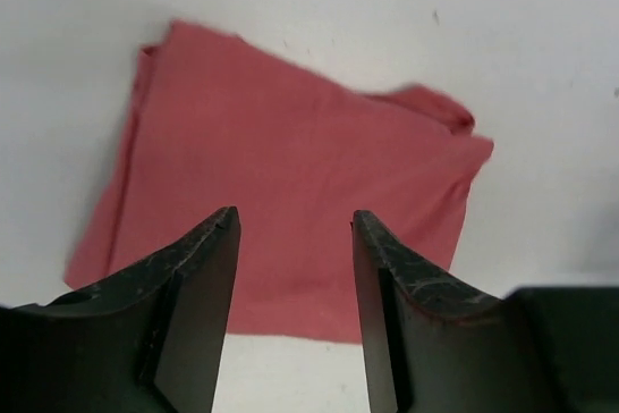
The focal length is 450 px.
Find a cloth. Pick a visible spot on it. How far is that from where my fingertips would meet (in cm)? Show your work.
Where the fingertips would meet: pixel (293, 219), depth ≈ 14.9 cm
Cloth: pixel (234, 125), depth ≈ 32.7 cm
Ahead = object depth - fingertip depth = 32.7 - 14.9 = 17.8 cm
Right of the fingertips ≈ -5.0 cm
Down from the fingertips ≈ -4.9 cm
Distance = sqrt(ahead^2 + right^2 + down^2) = sqrt(17.8^2 + (-5.0)^2 + (-4.9)^2) = 19.1 cm
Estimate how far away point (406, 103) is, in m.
0.360
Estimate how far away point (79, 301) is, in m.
0.073
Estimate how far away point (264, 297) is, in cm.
36.0
